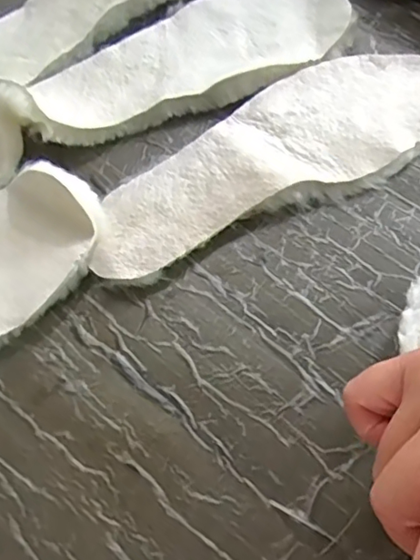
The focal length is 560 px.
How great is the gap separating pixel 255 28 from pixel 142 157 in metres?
0.133

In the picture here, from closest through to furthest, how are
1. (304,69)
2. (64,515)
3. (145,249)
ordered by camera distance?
(64,515) < (145,249) < (304,69)

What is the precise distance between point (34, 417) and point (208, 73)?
0.266 meters

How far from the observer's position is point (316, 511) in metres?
0.307

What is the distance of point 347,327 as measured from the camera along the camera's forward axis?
0.345 m

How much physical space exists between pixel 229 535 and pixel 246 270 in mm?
156

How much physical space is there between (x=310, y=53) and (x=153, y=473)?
0.308 meters

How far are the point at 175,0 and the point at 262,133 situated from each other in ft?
0.465

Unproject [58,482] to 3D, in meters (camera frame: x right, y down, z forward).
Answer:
(-0.087, 0.116, 0.323)

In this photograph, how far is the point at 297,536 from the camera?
0.997 ft

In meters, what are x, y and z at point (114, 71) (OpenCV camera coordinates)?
(-0.071, -0.155, 0.412)

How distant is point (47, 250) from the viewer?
1.167 ft

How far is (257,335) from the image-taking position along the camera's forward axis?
1.142 ft

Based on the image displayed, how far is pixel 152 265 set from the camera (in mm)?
354

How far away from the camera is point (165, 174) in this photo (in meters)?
0.377

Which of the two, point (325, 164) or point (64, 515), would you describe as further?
point (325, 164)

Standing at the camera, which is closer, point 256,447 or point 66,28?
point 256,447

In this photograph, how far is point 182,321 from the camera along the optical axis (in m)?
0.354

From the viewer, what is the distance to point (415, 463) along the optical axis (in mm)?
195

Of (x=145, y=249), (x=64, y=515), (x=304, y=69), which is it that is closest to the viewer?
(x=64, y=515)

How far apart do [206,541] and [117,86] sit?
0.307 meters

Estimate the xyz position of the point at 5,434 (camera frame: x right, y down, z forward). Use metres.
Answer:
(-0.122, 0.092, 0.335)

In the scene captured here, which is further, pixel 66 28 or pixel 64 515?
pixel 66 28
